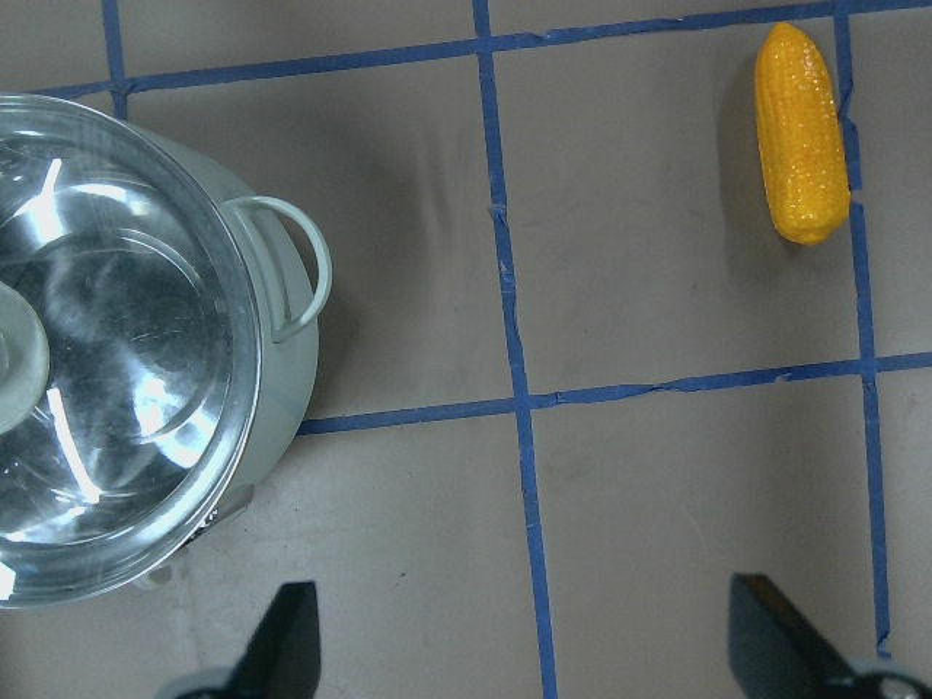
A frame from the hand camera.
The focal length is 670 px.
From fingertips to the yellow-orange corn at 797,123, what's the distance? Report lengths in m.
0.372 metres in a straight line.

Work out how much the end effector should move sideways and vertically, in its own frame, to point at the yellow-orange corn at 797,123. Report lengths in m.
Move the gripper 0.189 metres to the right and 0.174 metres up.

